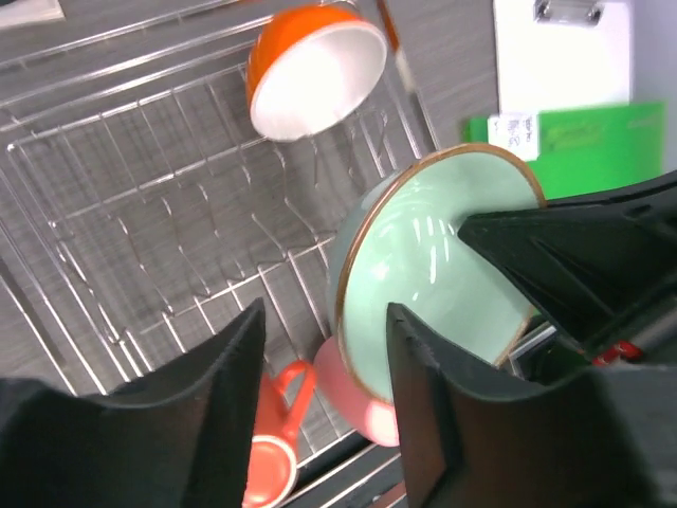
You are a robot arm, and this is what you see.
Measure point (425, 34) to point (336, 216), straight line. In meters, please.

0.217

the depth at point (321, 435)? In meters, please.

0.440

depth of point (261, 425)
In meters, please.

0.290

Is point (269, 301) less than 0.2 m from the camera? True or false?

False

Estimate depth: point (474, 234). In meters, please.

0.210

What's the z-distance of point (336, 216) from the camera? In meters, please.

0.424

